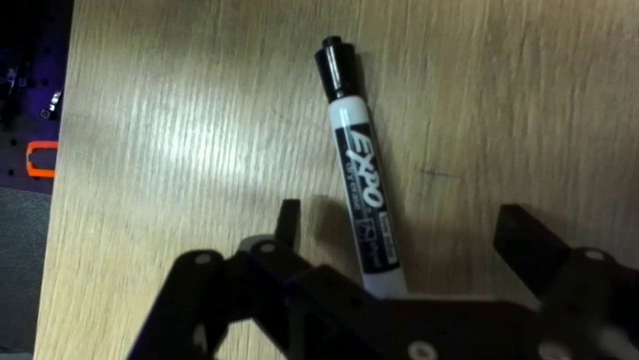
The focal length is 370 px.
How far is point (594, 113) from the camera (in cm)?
15.8
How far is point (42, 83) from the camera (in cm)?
32.2
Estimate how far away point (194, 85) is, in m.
0.200
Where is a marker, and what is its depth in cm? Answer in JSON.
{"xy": [382, 274], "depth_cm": 16.8}
